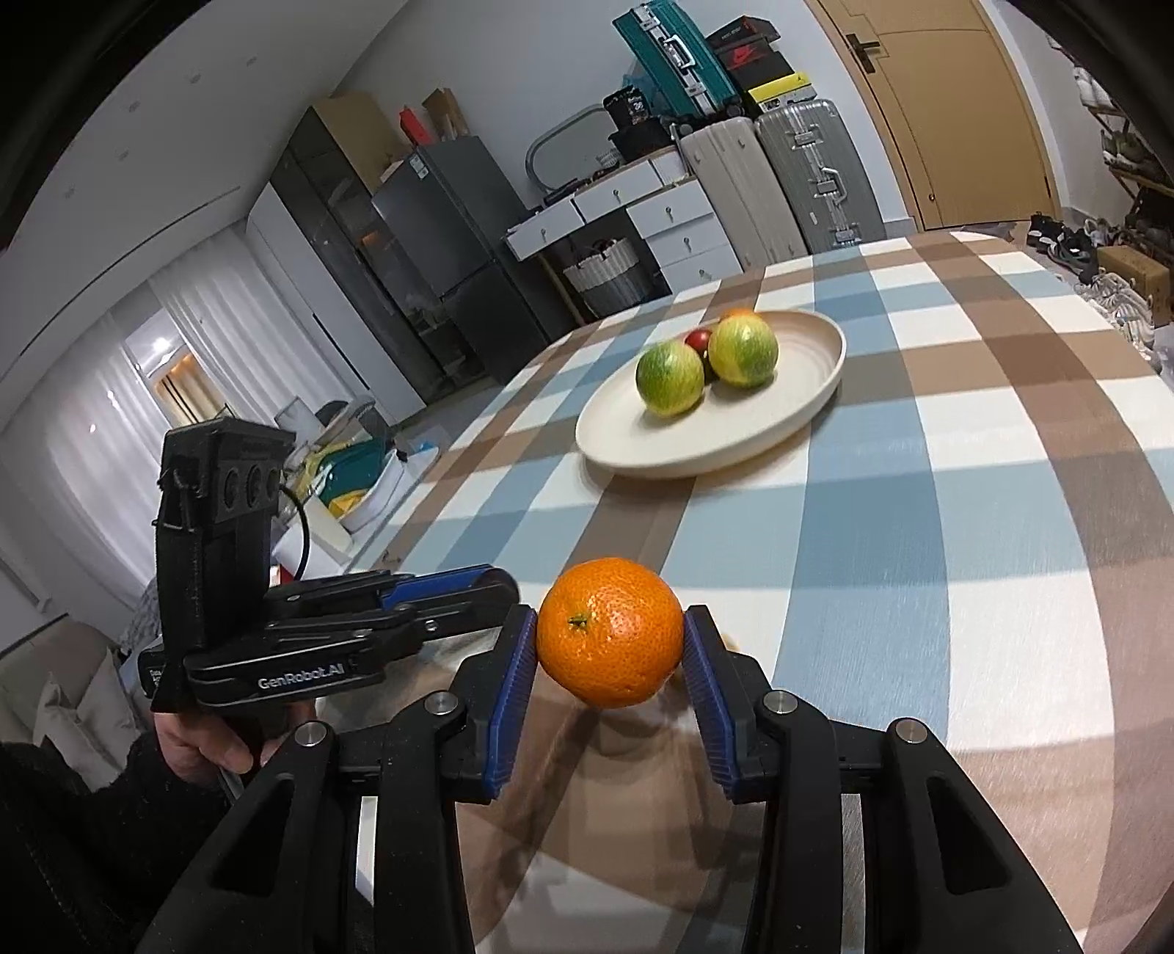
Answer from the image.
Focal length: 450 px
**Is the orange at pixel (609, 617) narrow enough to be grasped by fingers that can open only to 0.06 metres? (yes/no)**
yes

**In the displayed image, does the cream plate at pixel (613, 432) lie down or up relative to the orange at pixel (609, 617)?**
up

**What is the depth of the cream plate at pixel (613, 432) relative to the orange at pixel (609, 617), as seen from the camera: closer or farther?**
farther

